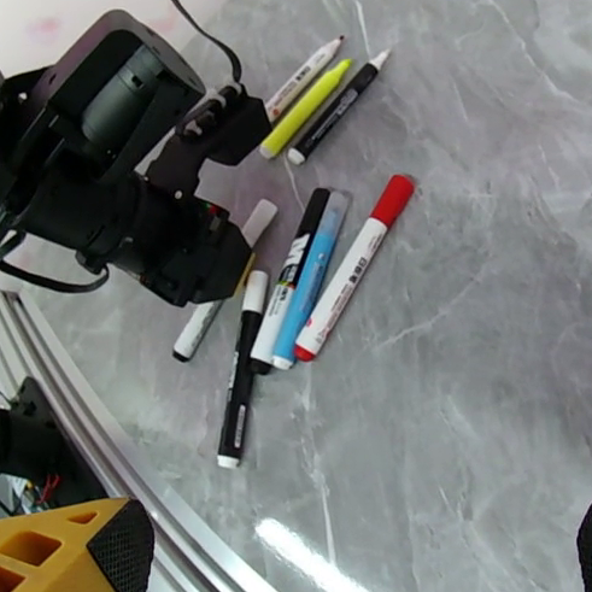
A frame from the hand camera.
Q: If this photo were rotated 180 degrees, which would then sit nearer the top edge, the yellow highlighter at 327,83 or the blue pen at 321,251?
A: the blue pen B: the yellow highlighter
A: A
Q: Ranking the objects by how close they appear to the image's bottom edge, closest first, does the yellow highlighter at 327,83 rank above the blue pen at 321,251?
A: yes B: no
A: B
